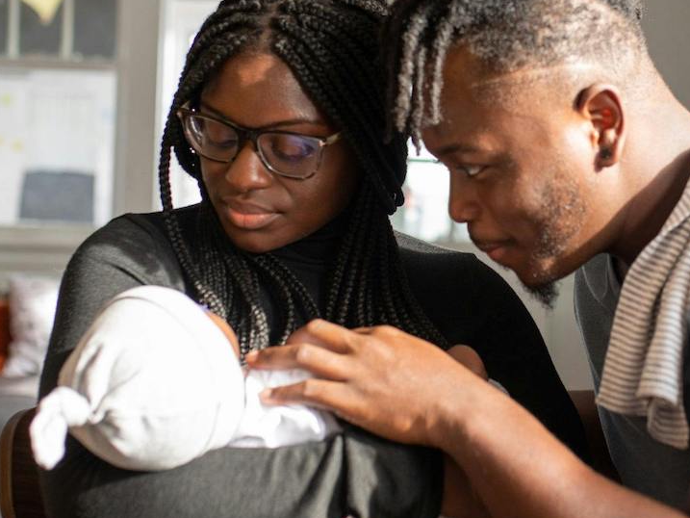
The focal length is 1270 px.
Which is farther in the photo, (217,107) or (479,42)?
(217,107)

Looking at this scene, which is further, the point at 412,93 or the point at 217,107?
the point at 217,107

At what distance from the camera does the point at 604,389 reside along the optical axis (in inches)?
43.4

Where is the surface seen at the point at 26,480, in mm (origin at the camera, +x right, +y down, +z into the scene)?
(-288, 202, 1196)

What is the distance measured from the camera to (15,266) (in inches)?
242

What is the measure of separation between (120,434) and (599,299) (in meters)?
0.60

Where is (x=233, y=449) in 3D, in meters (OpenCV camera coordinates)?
(-0.09, 0.15, 1.00)

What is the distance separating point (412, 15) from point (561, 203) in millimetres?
210

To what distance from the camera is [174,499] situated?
98cm

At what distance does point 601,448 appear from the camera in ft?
4.30

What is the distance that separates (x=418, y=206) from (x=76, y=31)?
6.14 ft

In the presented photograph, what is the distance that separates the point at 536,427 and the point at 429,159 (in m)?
0.50

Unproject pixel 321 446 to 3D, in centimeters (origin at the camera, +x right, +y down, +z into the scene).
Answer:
(-2, 15, 101)

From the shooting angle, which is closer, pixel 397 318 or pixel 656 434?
pixel 656 434

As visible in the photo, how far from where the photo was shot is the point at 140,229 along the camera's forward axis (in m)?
1.32

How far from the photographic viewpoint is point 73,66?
244 inches

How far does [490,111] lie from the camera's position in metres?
1.08

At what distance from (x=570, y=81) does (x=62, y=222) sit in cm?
541

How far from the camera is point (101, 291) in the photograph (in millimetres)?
1199

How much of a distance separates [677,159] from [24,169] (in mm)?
5515

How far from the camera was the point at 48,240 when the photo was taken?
615cm
